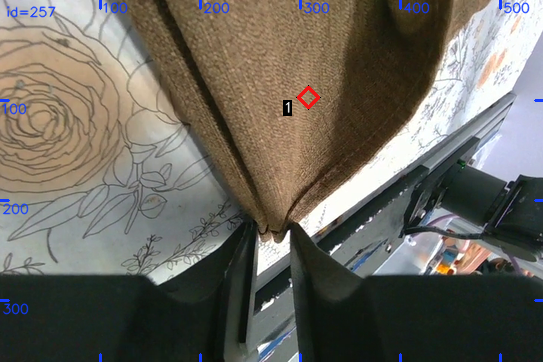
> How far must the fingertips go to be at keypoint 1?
around 6cm
